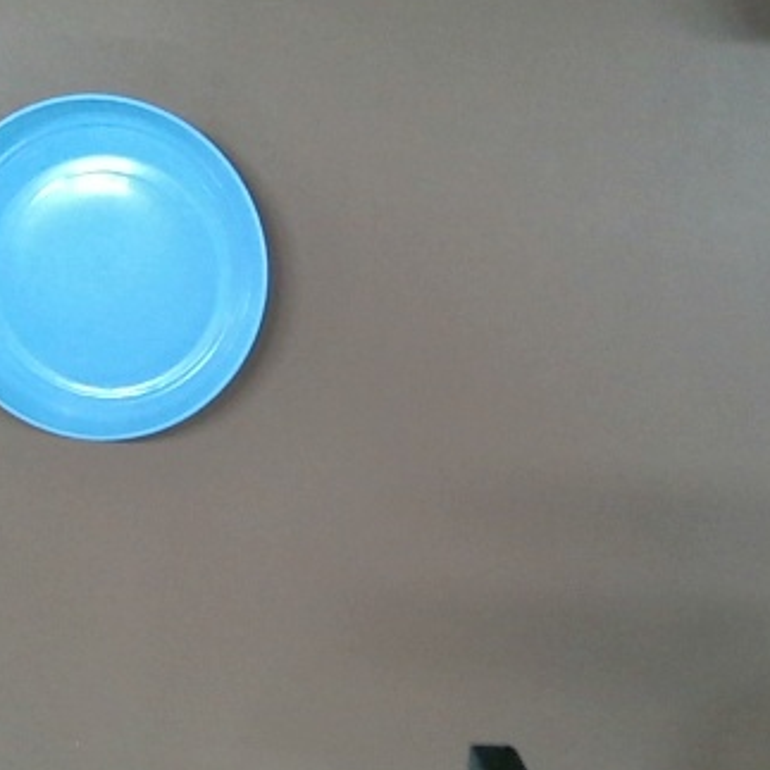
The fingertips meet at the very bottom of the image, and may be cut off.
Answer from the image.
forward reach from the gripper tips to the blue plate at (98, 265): 404 mm
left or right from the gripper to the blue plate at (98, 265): left
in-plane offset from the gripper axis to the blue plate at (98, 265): 85 mm to the left / 112 mm up
